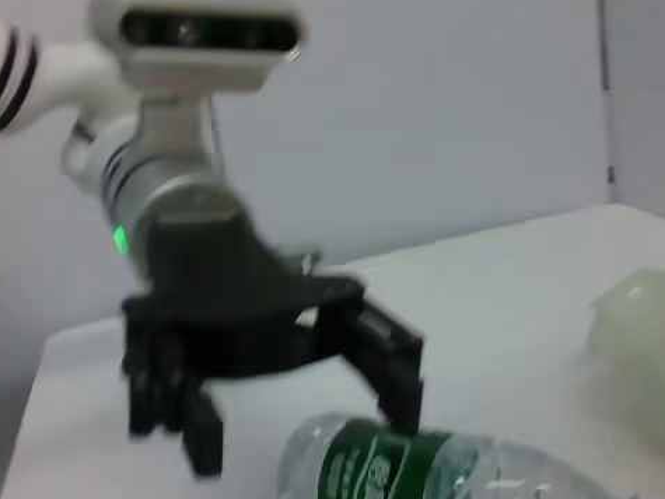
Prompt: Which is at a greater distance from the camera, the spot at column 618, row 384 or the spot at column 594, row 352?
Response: the spot at column 618, row 384

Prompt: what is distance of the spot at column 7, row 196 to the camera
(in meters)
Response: 0.802 metres

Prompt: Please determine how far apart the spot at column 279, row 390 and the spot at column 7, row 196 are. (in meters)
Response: 0.366 metres

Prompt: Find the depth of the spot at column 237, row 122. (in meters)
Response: 0.836 metres

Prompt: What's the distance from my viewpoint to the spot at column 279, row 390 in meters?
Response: 0.596 metres

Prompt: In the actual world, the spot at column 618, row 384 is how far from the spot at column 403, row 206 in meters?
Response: 0.402 metres

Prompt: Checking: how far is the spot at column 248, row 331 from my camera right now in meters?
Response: 0.287 metres

